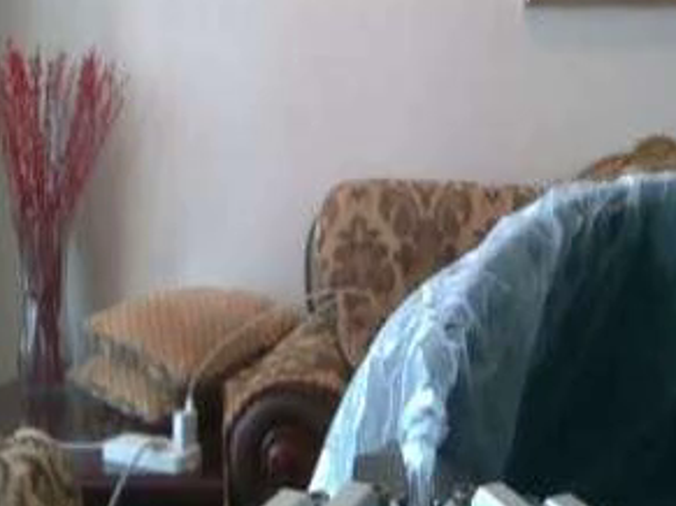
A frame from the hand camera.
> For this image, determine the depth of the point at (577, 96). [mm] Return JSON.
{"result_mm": 2338}
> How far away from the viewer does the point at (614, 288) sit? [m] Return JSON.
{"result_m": 0.265}
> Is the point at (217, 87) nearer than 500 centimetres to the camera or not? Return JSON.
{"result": true}
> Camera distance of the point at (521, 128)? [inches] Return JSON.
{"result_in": 92.5}
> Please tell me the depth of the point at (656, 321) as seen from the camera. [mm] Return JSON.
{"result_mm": 266}
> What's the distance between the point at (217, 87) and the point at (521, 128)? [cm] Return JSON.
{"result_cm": 96.9}
